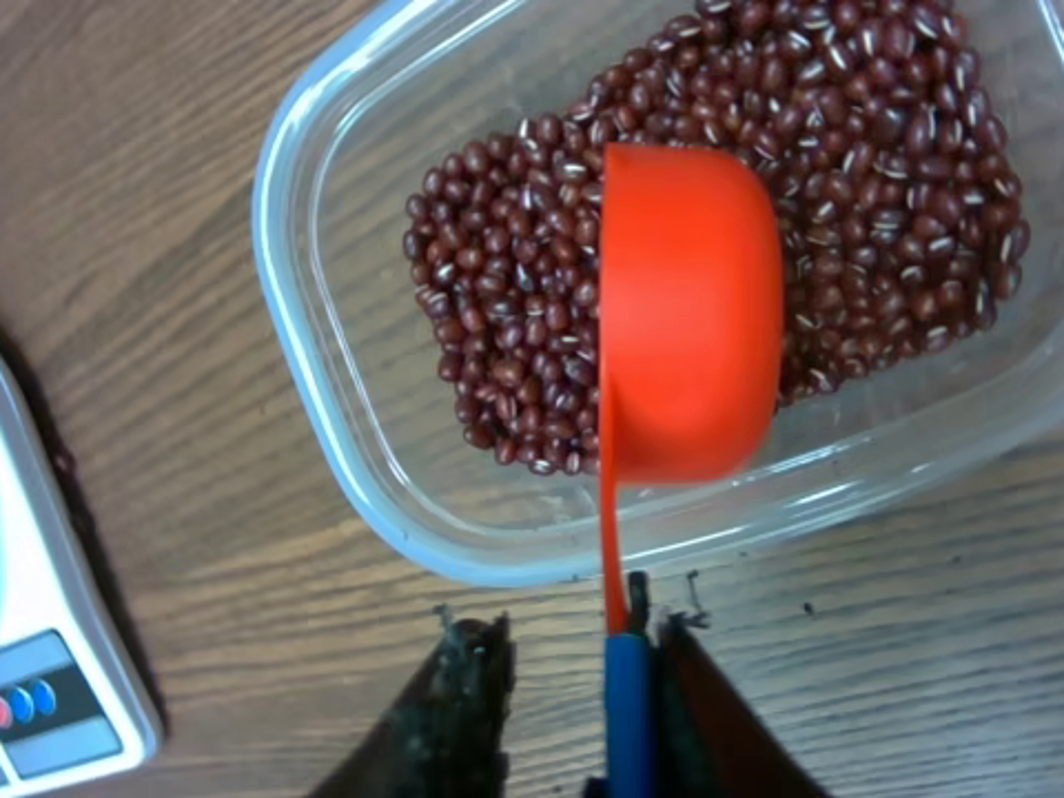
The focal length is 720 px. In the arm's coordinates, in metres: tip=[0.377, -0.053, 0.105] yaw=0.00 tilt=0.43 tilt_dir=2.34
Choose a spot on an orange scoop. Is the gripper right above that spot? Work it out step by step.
Orange scoop: pixel (692, 273)
Going straight down, the gripper lands at: (653, 557)
Gap right in the picture ≈ 0.006 m
Gap up in the picture ≈ 0.051 m
Picture right, in the arm's axes = (cos(yaw), sin(yaw)) = (cos(0.00), sin(0.00)) = (1.000, 0.000)
Picture up, in the arm's axes = (-sin(yaw), cos(yaw)) = (0.000, 1.000)
Move = gap right × picture right + gap up × picture up = 0.006 × (1.000, 0.000) + 0.051 × (0.000, 1.000) = (0.006, 0.051) m
Goal = tip + move = (0.377, -0.053) + (0.006, 0.051) = (0.383, -0.002) m
Length of the move = √(0.006² + 0.051²) = 0.051 m
Lined up (within 0.02 m)? 0.051 ≥ 0.02, so no
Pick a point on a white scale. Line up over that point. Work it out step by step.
White scale: pixel (18, 708)
Going straight down, the gripper lands at: (653, 557)
Gap right in the picture ≈ -0.267 m
Gap up in the picture ≈ -0.114 m
Picture right, in the arm's axes = (cos(yaw), sin(yaw)) = (cos(0.00), sin(0.00)) = (1.000, 0.000)
Picture up, in the arm's axes = (-sin(yaw), cos(yaw)) = (0.000, 1.000)
Move = gap right × picture right + gap up × picture up = -0.267 × (1.000, 0.000) + (-0.114) × (0.000, 1.000) = (-0.267, -0.114) m
Goal = tip + move = (0.377, -0.053) + (-0.267, -0.114) = (0.110, -0.167) m
Length of the move = √((-0.267)² + (-0.114)²) = 0.290 m
Lined up before the move (within 0.02 m)? 0.290 ≥ 0.02, so no
